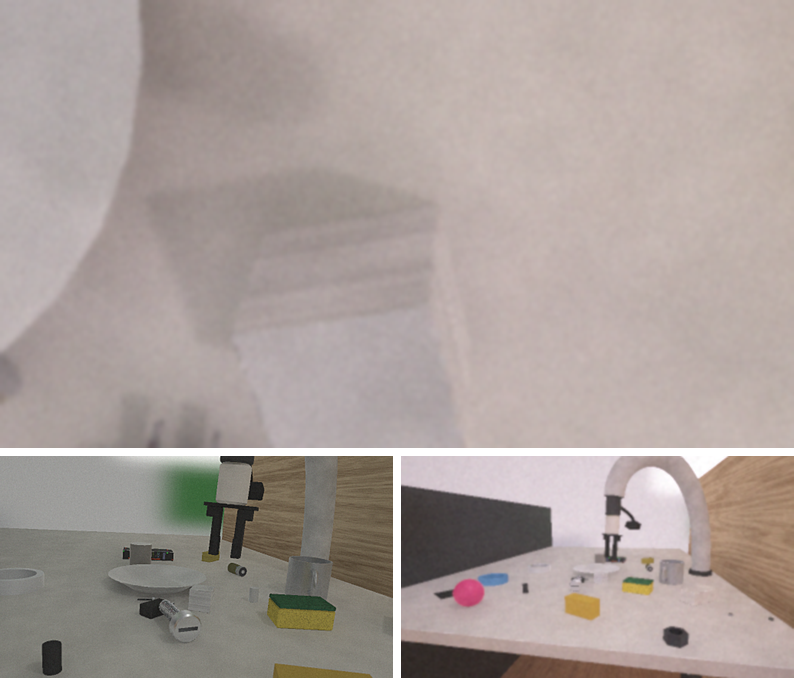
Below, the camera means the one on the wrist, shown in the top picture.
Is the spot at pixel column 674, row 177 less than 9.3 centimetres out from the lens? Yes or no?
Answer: No
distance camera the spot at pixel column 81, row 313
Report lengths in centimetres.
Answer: About 23.4 centimetres
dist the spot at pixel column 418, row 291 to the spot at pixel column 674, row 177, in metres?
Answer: About 0.059 metres
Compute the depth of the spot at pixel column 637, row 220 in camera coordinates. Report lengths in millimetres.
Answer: About 213 millimetres
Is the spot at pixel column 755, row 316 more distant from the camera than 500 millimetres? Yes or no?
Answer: No
